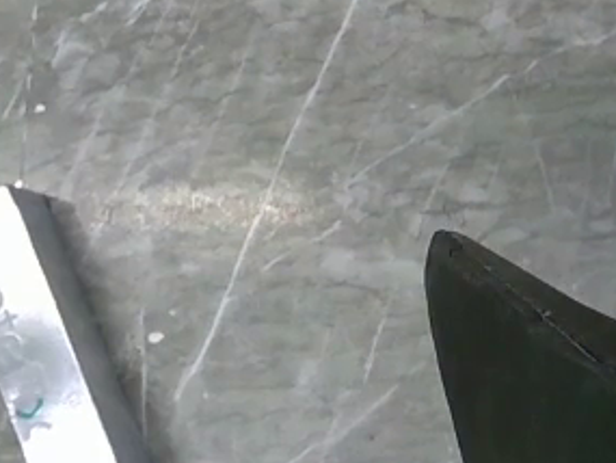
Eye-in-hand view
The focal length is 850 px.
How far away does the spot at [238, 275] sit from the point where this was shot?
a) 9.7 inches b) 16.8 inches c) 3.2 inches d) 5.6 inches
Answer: b
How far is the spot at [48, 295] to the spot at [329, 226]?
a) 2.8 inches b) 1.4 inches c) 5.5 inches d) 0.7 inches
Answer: c
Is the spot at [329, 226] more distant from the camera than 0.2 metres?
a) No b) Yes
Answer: b
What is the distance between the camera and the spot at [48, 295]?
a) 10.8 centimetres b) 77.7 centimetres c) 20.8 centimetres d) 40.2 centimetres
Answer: d
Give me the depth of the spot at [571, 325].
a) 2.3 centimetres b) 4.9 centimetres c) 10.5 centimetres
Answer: c
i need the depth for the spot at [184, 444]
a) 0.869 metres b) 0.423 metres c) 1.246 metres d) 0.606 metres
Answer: b
